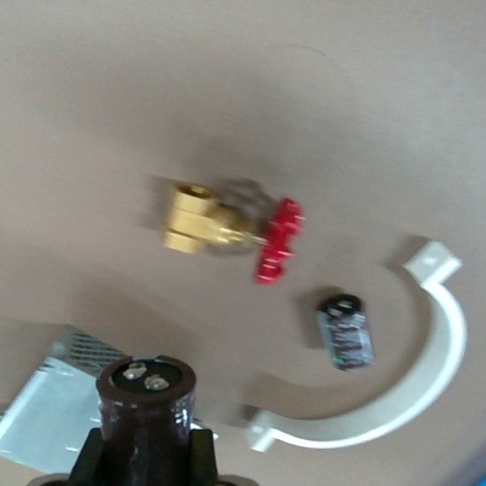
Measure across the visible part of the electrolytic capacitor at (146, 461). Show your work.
Actual size: about 2.5 cm
Endpoints: (106, 461), (189, 461)
Size in the image = 189 - 106 = 83 px
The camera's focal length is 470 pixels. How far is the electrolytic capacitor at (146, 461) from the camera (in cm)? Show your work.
Depth = focal length * actual size / size in the image = 470 * 2.5 / 83 = 14.2 cm
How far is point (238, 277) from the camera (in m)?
0.31
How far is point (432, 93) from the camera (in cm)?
26.0
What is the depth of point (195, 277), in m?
0.31
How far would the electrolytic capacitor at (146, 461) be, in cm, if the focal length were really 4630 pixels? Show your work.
Depth = focal length * actual size / size in the image = 4630 * 2.5 / 83 = 139.5 cm
